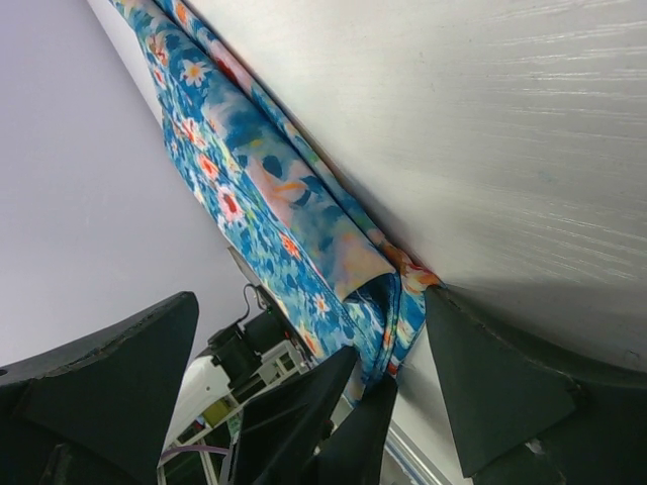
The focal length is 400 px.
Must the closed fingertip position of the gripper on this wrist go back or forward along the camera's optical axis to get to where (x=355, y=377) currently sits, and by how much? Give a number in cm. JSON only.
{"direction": "forward", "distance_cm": 10.7}

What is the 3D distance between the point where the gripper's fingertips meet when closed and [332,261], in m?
0.02

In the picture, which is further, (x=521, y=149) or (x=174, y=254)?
(x=174, y=254)

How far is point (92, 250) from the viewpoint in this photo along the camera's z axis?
80.1cm

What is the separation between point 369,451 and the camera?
225 millimetres

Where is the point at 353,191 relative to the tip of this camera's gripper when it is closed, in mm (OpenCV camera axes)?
(17, -42, 18)

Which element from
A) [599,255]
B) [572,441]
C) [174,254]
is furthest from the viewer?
[174,254]

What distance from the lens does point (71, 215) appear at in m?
0.77

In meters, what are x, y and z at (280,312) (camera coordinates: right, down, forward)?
(-0.073, 0.110, 0.653)

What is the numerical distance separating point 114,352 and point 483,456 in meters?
0.09

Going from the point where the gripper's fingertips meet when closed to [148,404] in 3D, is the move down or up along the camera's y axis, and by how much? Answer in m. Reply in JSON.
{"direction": "down", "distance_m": 0.024}

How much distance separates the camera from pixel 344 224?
0.517 feet

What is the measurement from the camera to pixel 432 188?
121 mm

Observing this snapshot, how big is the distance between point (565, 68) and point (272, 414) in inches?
9.24

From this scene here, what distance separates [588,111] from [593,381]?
4.6 centimetres

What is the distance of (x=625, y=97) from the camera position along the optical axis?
6.4cm

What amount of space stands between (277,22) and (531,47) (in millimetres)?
98

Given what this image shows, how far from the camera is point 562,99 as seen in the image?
0.07 meters

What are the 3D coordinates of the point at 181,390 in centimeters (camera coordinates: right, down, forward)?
(-20.4, 20.6, 56.3)

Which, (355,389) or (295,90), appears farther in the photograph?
(355,389)

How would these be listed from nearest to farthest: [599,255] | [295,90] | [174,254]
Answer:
[599,255] < [295,90] < [174,254]

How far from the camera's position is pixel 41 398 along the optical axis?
68 millimetres

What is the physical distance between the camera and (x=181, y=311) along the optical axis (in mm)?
132

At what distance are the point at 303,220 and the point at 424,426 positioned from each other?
0.20m

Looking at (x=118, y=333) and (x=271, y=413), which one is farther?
(x=271, y=413)

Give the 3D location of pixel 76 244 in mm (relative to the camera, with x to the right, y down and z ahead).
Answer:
(-493, -3, 784)

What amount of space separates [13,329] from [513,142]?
37.72 inches
